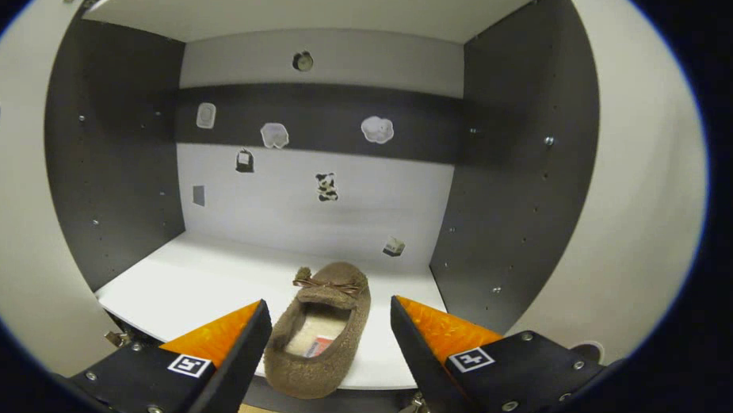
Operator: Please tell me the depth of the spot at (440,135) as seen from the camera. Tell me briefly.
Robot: Looking through the camera, the spot at (440,135) is about 367 millimeters away.
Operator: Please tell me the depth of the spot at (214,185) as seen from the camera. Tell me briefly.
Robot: Looking through the camera, the spot at (214,185) is about 395 millimeters away.
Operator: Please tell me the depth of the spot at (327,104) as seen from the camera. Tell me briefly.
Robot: Looking through the camera, the spot at (327,104) is about 345 millimeters away.
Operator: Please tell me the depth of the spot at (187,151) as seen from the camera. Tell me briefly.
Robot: Looking through the camera, the spot at (187,151) is about 365 millimeters away.
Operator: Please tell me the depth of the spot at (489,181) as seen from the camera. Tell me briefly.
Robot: Looking through the camera, the spot at (489,181) is about 274 millimeters away.
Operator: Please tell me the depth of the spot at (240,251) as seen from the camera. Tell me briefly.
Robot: Looking through the camera, the spot at (240,251) is about 419 millimeters away.
